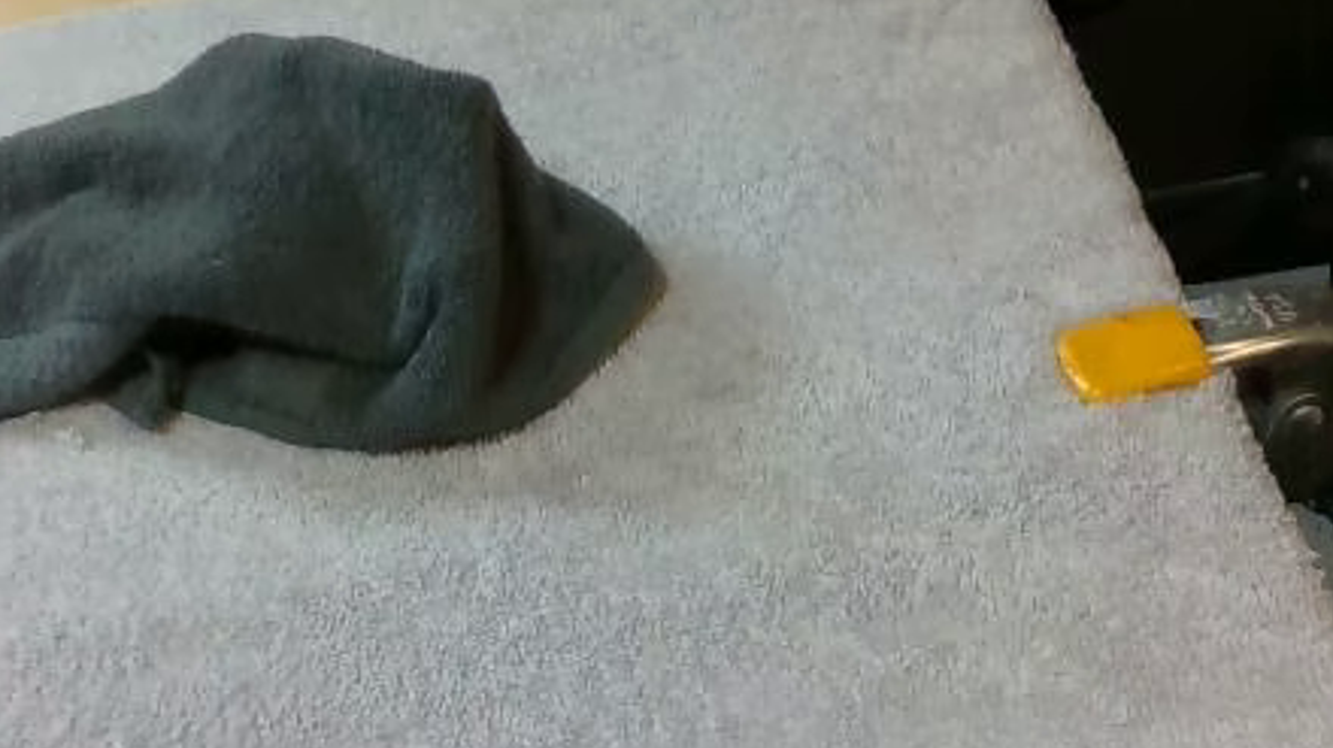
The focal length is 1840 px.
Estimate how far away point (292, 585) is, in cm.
43.3
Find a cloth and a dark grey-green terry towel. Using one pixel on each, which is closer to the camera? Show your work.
Cloth: pixel (801, 731), depth ≈ 38.8 cm
Dark grey-green terry towel: pixel (310, 246), depth ≈ 46.0 cm
Comparison: 38.8 < 46.0
Closer to the camera: cloth
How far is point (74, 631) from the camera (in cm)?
43.0
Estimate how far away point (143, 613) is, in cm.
43.2
